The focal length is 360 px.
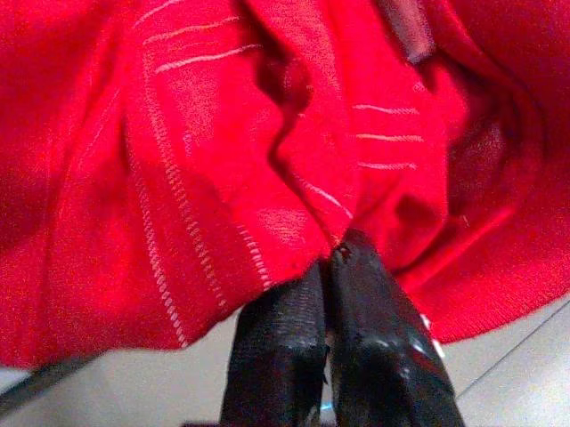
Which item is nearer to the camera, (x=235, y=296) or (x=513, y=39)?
(x=235, y=296)

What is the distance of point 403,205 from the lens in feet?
0.32

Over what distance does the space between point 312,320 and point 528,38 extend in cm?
9.0

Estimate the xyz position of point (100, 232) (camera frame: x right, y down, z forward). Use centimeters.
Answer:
(-4.7, 0.4, 9.1)

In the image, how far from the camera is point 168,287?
0.229 feet

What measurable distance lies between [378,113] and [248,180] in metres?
0.05

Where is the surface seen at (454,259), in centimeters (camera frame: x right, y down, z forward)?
(4.6, 1.2, 9.9)

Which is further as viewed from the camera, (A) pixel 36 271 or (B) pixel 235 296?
(A) pixel 36 271

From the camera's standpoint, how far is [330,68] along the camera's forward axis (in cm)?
8.8

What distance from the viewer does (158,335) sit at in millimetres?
69

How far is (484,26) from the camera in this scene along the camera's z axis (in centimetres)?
9.5

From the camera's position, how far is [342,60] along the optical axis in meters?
0.09

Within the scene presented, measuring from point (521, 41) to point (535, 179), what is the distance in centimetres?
3.7

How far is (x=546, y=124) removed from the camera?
0.10 metres

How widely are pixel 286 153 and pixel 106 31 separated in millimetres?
66

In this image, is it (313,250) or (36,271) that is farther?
(36,271)

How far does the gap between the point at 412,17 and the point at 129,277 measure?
0.10 meters

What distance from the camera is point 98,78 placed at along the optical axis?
10.1 cm

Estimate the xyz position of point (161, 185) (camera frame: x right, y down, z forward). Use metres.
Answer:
(-0.026, -0.007, 0.077)

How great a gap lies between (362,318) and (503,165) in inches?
2.91

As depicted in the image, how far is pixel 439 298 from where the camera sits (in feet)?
0.31
